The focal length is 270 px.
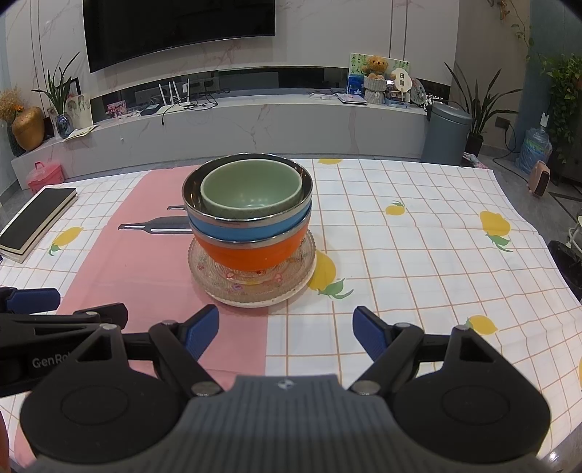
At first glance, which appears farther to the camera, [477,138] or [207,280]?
[477,138]

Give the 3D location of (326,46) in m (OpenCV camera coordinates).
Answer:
(0.233, -1.167, 1.284)

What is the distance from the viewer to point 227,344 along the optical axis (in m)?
0.255

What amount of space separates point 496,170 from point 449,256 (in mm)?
1849

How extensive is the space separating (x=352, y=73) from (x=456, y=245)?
1463 millimetres

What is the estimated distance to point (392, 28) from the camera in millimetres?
1162

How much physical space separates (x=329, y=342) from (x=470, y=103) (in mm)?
1882

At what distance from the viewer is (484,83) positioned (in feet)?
4.272

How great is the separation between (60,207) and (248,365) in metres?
0.522

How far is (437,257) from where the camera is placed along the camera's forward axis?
1.115 ft

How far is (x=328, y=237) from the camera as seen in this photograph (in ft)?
1.218

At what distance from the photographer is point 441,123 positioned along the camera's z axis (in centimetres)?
118.0

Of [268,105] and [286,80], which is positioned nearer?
[268,105]

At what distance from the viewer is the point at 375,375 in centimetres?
6.3

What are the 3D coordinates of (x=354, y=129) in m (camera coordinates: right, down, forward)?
(0.380, -0.652, 1.407)

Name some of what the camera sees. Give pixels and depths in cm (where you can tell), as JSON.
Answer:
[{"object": "green bowl", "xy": [251, 193], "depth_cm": 28.2}, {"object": "table", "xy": [418, 255], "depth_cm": 34.3}, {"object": "glass plate", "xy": [233, 287]}, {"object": "blue bowl", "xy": [236, 229], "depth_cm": 22.5}, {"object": "orange bowl", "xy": [251, 255], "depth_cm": 24.7}]

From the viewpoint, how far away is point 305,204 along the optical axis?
0.785 ft
